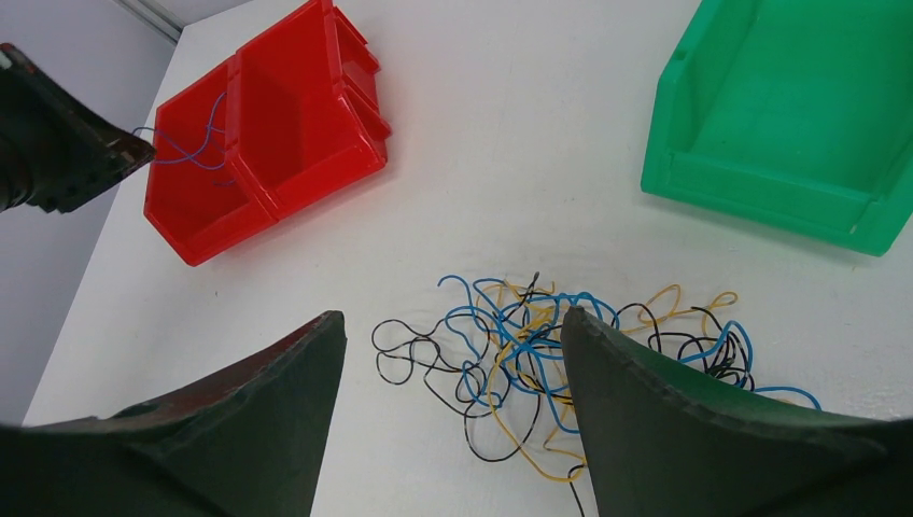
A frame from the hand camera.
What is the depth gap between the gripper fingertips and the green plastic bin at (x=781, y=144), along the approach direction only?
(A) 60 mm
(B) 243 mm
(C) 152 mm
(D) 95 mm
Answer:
(C)
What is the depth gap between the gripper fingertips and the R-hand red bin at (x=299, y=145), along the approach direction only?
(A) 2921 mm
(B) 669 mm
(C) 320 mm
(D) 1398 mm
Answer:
(C)
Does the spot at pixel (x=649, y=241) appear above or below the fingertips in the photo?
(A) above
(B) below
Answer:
(A)
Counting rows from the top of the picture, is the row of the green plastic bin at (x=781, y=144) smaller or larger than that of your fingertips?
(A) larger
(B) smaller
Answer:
(B)
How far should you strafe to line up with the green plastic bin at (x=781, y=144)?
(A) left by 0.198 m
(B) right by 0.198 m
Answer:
(B)
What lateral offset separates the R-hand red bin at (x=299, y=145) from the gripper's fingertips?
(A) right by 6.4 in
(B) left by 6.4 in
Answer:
(B)
